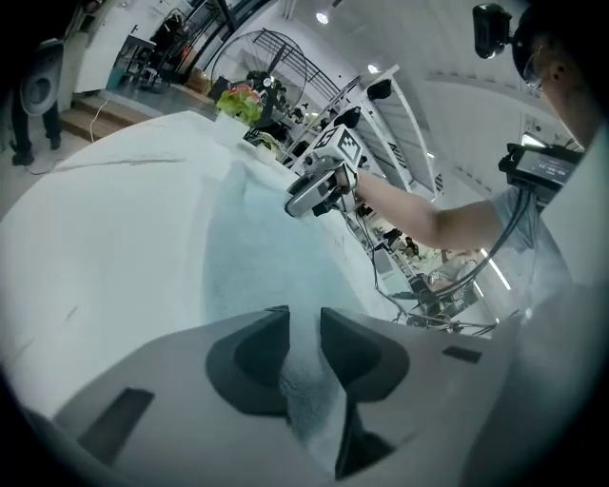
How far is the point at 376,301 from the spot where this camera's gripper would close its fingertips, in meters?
0.293

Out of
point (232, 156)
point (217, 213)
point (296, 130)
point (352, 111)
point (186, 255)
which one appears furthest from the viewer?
point (296, 130)

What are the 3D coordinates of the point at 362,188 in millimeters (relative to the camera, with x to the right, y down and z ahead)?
(134, -120, 306)

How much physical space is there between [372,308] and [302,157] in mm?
1252

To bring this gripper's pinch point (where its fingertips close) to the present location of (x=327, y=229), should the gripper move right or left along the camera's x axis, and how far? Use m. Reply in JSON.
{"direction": "right", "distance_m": 0.057}

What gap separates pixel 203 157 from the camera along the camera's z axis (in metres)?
0.192

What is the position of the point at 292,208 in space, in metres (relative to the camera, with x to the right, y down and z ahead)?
(-0.017, -0.049, 0.217)

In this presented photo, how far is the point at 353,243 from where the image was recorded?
0.491 m

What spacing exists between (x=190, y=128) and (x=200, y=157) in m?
0.131

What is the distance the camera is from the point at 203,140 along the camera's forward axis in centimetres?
22.2

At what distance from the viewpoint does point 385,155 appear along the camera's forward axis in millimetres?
1364

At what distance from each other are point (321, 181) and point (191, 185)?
18.4cm

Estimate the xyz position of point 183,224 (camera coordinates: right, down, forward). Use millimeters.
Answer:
(-112, -15, 110)

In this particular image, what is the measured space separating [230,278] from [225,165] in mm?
216

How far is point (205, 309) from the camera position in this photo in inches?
3.34

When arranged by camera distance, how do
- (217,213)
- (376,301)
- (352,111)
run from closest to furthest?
1. (217,213)
2. (376,301)
3. (352,111)

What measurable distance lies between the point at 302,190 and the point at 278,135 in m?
2.674

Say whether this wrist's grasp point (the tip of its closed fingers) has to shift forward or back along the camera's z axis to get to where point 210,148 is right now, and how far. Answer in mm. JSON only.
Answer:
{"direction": "forward", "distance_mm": 114}

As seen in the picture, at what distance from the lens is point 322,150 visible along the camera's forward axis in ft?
0.764

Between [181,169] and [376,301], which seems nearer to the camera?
[181,169]

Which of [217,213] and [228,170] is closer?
[217,213]

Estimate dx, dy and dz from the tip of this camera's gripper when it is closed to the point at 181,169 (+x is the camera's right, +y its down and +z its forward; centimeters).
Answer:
(-16.8, -14.7, 3.3)

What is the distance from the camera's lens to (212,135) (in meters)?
0.258

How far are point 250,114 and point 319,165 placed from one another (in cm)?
21.7

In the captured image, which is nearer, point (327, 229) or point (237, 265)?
point (237, 265)

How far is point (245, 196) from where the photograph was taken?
21.0cm

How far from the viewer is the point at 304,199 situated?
0.716ft
